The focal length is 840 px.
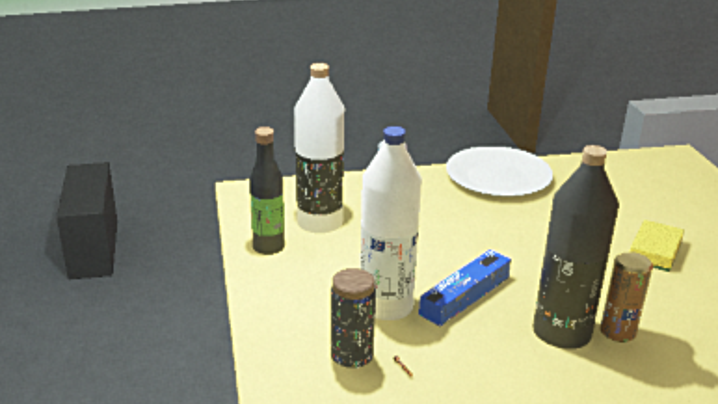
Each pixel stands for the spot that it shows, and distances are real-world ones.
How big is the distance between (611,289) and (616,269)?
0.039m

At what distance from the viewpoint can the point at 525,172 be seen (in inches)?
70.27

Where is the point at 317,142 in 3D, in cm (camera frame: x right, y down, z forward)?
(-7.4, -10.4, 147.7)

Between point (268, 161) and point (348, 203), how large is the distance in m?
0.284

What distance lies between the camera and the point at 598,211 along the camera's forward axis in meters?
1.194

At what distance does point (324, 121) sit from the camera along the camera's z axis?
1459 millimetres

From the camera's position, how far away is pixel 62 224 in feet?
9.035

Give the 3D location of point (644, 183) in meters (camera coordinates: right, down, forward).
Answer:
(0.564, -0.037, 1.764)

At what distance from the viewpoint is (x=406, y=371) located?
1245 mm

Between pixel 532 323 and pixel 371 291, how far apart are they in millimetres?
304

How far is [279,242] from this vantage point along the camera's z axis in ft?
4.937

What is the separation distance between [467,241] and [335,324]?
426 mm

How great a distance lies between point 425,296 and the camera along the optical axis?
1346 millimetres

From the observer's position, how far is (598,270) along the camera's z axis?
124.6 centimetres

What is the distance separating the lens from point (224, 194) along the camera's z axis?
169.0cm

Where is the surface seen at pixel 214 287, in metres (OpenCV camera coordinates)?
(-0.495, 0.294, 2.859)
